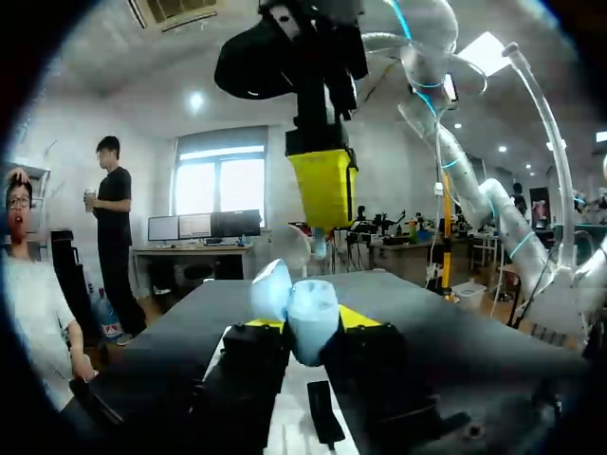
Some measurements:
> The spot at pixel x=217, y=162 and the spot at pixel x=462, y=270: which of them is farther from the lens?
spot at pixel x=217, y=162
